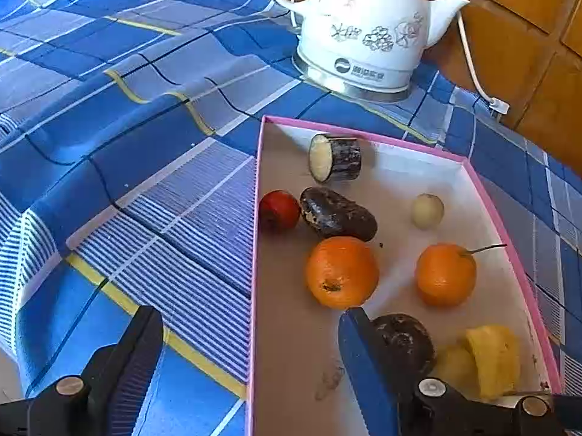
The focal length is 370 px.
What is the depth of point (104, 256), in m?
0.20
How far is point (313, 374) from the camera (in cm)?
17.3
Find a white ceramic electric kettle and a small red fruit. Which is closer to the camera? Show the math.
White ceramic electric kettle: at (364, 28), depth ~ 34.0 cm
Small red fruit: at (278, 210), depth ~ 22.0 cm
Depths: 22.0 < 34.0
Closer to the camera: small red fruit
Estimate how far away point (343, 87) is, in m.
0.40
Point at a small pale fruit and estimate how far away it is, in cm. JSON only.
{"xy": [427, 211], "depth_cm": 24.7}
